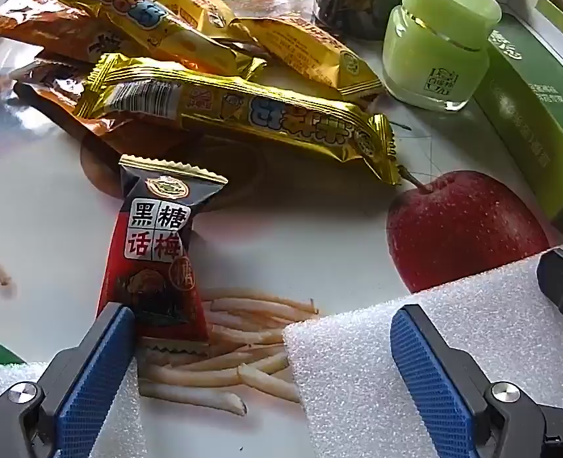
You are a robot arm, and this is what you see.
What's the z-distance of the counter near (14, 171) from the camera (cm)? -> 14.8
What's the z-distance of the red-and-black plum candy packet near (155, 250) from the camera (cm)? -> 11.9
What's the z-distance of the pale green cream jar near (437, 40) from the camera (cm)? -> 16.2
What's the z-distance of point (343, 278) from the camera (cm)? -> 14.0
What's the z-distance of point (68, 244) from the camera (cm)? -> 13.4
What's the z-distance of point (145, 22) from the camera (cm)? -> 16.5
